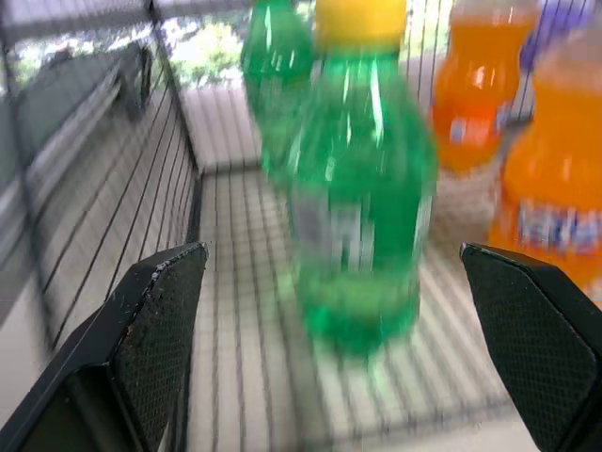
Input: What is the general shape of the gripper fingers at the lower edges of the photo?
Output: Angular and tapered
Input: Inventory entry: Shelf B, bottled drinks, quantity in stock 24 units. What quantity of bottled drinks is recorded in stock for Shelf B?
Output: The recorded quantity in stock is 24 units.
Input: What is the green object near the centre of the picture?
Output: A plastic bottle
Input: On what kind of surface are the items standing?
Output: A wire rack shelf
Input: I'd like to know which is nearer the camera: pixel (292, 421) or the bottle at (362, 206).
Output: The bottle at (362, 206).
Input: How far is the bottle at (362, 206) located from pixel (426, 409)?
Output: 10.2 cm.
Input: How far is pixel (363, 122) from me, looking through this camera?
Output: 12.3 cm.
Input: How far is pixel (363, 122) away from pixel (381, 149)?
Output: 1.1 cm.
